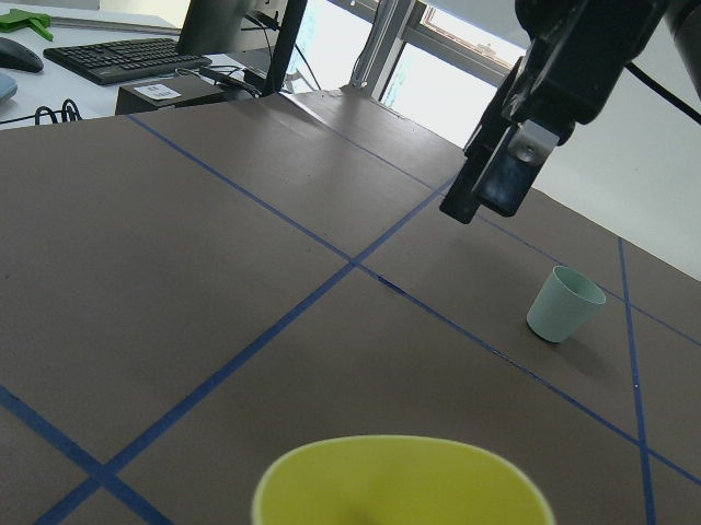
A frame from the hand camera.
Guess how far the surface at [362, 455] is from the lens.
From the viewpoint of this photo, the surface at [362, 455] is 161 mm away.
how far away is the surface at [365, 186] from the camera in this shot
The surface at [365, 186] is at a depth of 898 mm.
Next: depth of the surface at [587, 310] minus depth of the surface at [464, 489].
The distance from the camera to the surface at [587, 310] exceeds that to the surface at [464, 489] by 502 mm.
Where along the depth axis is the surface at [156, 188], counting from the camera?
The camera sees the surface at [156, 188] at a depth of 621 mm.
Give me the range from the camera to the surface at [135, 249].
The picture puts the surface at [135, 249] at a depth of 511 mm.
